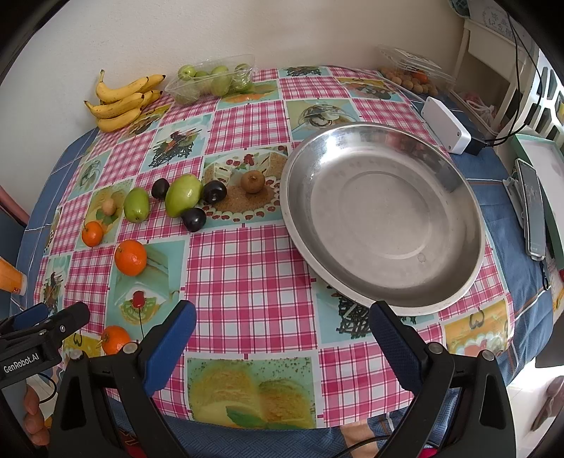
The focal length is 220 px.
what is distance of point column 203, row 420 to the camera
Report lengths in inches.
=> 5 in
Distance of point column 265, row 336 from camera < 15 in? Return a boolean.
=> true
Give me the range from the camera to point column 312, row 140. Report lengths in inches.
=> 9 in
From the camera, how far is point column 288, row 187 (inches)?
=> 8 in
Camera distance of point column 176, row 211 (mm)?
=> 211 mm
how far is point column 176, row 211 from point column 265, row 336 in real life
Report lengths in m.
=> 0.16 m
